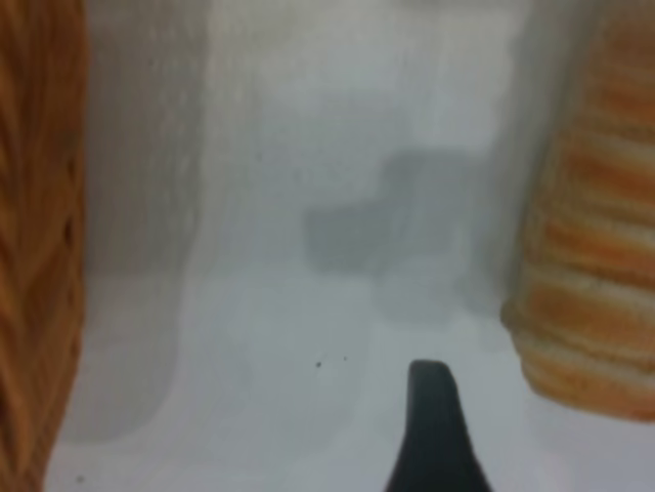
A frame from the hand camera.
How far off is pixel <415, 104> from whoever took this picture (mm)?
roughly 183 mm

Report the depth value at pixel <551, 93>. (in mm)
roughly 179 mm

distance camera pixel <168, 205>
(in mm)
roughly 199 mm

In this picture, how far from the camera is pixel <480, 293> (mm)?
roughly 201 mm

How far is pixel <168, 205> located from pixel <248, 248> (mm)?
roughly 29 mm

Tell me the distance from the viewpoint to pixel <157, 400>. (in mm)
roughly 224 mm

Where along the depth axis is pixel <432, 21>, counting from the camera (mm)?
roughly 176 mm

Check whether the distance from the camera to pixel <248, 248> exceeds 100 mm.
yep

